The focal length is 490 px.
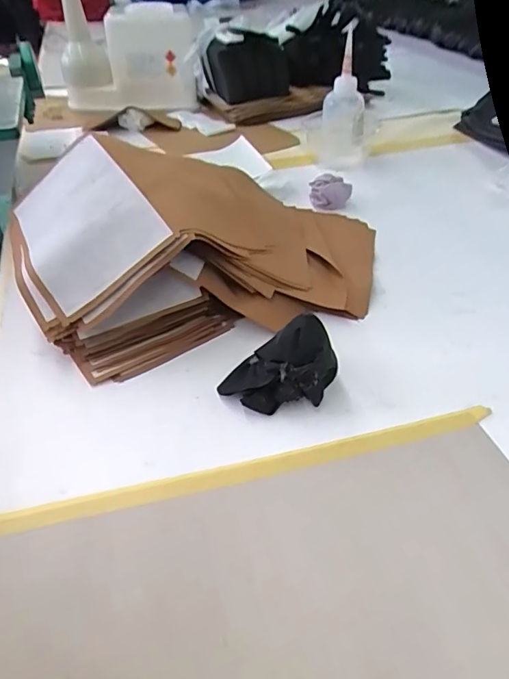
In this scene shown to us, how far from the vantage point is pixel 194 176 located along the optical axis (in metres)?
0.506

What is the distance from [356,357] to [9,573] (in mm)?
297

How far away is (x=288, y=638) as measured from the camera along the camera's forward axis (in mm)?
268

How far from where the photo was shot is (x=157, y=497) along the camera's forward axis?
330mm

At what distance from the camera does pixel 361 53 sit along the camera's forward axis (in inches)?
35.73

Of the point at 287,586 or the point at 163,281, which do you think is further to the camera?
the point at 163,281

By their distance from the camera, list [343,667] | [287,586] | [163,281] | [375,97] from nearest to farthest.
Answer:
[343,667] < [287,586] < [163,281] < [375,97]

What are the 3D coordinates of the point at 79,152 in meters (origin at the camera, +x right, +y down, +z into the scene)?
(-0.171, -0.183, 0.482)

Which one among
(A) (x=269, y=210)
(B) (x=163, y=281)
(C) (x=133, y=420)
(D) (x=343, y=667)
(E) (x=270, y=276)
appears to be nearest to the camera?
(D) (x=343, y=667)

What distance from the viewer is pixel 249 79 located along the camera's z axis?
91.8 cm

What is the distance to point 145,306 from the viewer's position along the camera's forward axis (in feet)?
1.399

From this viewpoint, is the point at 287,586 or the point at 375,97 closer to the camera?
the point at 287,586

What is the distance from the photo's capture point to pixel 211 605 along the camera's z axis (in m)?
0.282

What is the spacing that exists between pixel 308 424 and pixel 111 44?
81.3 centimetres

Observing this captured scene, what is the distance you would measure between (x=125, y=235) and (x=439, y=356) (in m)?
0.291

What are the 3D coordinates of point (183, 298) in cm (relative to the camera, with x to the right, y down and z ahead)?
(-6.3, -3.7, 43.8)

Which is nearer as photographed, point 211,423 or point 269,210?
point 211,423

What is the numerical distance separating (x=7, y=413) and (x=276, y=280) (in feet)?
0.845

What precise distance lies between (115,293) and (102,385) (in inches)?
3.01

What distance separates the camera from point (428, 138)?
0.827m

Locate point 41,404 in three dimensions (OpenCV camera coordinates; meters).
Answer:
(-0.171, 0.052, 0.395)

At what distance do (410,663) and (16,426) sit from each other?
0.308 m

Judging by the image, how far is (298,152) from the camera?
0.793m
